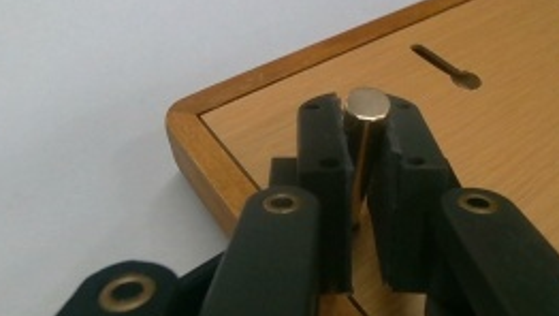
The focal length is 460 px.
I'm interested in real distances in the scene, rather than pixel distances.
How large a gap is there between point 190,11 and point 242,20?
0.02 metres

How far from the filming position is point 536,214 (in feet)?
0.41

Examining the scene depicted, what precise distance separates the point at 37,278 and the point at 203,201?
0.05 metres

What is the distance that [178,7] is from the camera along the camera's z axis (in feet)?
0.65

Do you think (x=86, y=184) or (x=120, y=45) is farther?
(x=120, y=45)

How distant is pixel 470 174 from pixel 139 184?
101 mm

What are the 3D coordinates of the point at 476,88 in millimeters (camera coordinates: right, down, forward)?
(68, -24, 153)

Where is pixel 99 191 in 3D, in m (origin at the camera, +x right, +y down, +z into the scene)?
(-0.055, 0.010, 0.150)

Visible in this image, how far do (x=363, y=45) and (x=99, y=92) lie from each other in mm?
95

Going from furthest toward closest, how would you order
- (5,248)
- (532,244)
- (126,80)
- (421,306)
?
(126,80) > (5,248) > (421,306) > (532,244)

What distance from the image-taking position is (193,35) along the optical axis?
0.19 meters

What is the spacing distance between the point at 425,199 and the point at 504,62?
0.350 ft

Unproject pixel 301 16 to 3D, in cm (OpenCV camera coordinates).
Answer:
(1.0, -6.2, 19.9)

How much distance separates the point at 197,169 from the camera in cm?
13.2

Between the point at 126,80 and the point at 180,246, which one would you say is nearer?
the point at 180,246

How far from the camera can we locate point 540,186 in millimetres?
132

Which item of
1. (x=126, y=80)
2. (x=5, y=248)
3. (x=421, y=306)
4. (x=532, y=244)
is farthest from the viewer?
(x=126, y=80)

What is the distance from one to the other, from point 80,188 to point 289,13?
0.11 m

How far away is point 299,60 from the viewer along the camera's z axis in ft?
0.51

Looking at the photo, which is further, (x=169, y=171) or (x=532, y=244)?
(x=169, y=171)

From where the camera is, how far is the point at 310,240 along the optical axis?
0.07 metres

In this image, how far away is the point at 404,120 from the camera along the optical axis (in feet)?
0.31

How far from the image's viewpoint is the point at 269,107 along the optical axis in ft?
0.47
